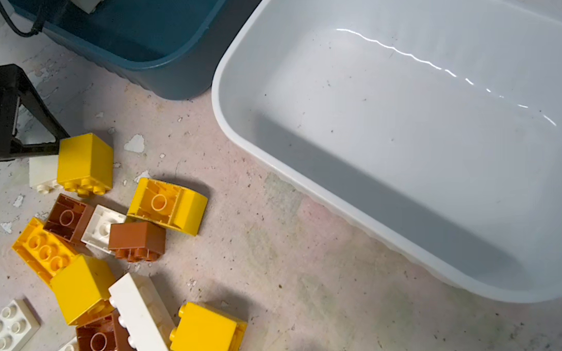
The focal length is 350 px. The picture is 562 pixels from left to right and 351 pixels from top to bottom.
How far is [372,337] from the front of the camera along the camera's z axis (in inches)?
9.33

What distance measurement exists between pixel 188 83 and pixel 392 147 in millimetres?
172

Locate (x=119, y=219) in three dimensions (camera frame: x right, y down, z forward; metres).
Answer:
(-0.137, 0.036, 0.284)

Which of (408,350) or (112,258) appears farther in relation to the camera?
(112,258)

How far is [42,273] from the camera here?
0.276 meters

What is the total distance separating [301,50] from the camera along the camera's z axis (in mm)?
317

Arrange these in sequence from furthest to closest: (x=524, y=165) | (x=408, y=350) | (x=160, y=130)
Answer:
(x=160, y=130)
(x=524, y=165)
(x=408, y=350)

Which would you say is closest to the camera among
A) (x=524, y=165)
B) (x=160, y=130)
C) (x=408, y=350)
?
(x=408, y=350)

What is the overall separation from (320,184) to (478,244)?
0.114m

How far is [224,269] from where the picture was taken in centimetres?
26.6

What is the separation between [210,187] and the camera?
0.957 feet

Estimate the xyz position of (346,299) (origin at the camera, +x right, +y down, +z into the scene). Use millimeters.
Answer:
(46, 84, 247)

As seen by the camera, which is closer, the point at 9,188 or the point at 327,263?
the point at 327,263

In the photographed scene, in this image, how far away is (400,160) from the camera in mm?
276

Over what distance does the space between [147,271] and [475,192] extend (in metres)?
0.256

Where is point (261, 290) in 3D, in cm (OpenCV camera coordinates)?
(-1.5, 8.2, 25.7)

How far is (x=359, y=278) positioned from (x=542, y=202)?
0.131 meters

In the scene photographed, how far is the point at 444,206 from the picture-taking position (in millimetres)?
260

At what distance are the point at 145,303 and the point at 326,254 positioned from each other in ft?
0.444

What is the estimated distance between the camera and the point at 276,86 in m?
0.311

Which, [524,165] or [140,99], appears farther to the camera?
[140,99]

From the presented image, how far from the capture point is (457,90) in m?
0.288

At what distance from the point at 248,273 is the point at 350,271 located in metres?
0.076
